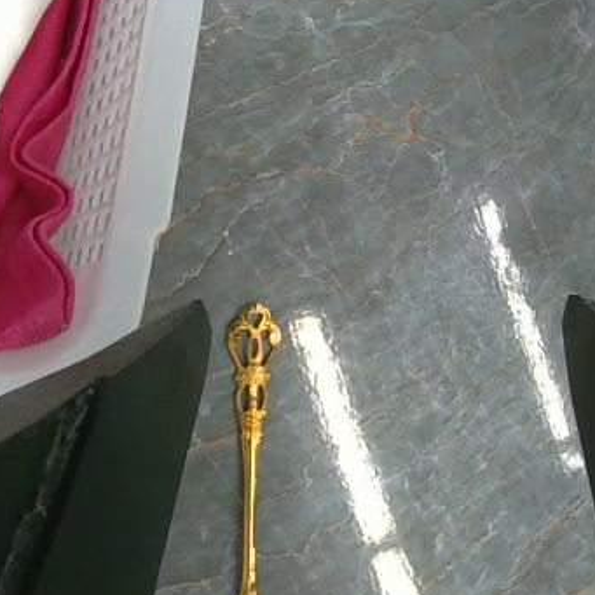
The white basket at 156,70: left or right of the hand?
left
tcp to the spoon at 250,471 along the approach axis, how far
approximately 3.6 cm
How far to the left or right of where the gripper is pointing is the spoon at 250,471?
left 6.5 cm
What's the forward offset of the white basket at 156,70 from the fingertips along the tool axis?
approximately 10.7 cm
